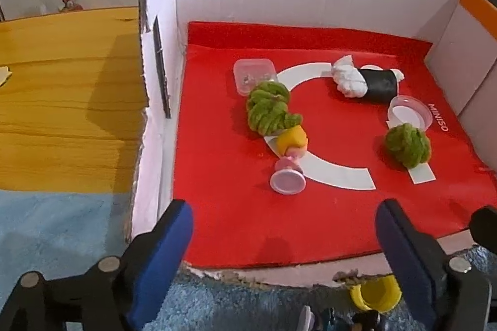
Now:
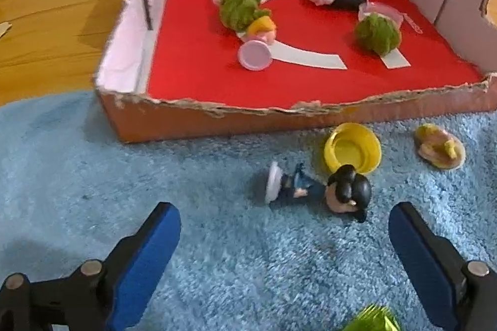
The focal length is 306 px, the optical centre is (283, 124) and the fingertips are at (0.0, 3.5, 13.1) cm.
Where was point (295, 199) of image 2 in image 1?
out of view
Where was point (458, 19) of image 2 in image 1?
[485, 119]
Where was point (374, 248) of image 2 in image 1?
out of view
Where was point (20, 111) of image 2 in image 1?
[29, 207]
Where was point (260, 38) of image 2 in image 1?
[293, 161]
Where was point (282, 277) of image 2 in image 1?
out of view
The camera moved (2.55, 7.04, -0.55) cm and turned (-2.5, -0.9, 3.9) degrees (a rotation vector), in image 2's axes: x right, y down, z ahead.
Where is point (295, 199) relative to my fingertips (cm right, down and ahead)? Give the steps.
Same point in image 1: out of view, so can't triangulate
Depth by eye ≈ 15.0 cm
Right of the camera = (x - centre x) × depth / focal length = (295 - 283) × 15.0 / 306 = 0.6 cm
Down from the camera = (y - centre y) × depth / focal length = (199 - 124) × 15.0 / 306 = 3.7 cm
From the fingertips = (right, down, depth) - fingertips = (0.6, 3.7, 15.0) - (0.0, 3.5, 13.1) = (0.6, 0.2, 1.9) cm
Between the fingers? no
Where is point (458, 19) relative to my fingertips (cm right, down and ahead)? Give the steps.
Same point in image 1: (485, 119)
Lens distortion: too large to triangulate
Depth by eye ≈ 24.2 cm
Right of the camera ≈ 16.4 cm
Down from the camera ≈ -9.9 cm
From the fingertips = (right, down, depth) - fingertips = (16.4, -9.9, 24.2) - (0.0, 3.5, 13.1) = (16.4, -13.4, 11.1) cm
Between the fingers? no
